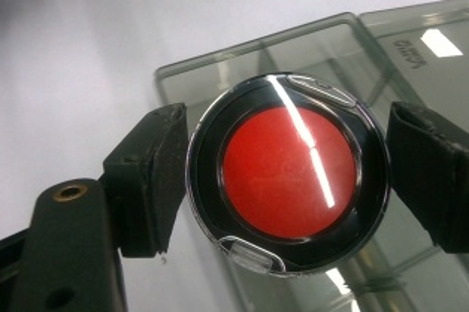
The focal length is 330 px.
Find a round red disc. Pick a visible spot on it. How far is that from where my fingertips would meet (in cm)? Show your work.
Where the fingertips would meet: pixel (289, 151), depth: about 11.2 cm
Round red disc: pixel (289, 172), depth: about 8.6 cm
Forward = object depth - fingertip depth = 8.6 - 11.2 = -2.6 cm
Right of the fingertips: about -0.2 cm
Down from the fingertips: about 0.4 cm
Distance = sqrt(forward^2 + right^2 + down^2) = sqrt((-2.6)^2 + (-0.2)^2 + 0.4^2) = 2.6 cm
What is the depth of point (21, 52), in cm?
23.4
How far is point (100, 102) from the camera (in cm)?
21.7
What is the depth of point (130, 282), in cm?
16.6
